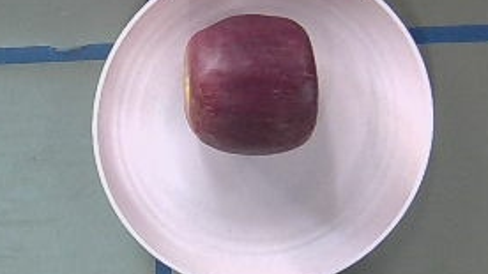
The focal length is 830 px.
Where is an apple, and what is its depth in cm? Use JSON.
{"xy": [250, 62], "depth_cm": 42.1}
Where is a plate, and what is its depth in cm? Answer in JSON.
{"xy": [278, 221], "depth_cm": 51.3}
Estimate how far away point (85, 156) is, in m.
0.52
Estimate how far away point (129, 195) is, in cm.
50.2
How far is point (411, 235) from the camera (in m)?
0.52
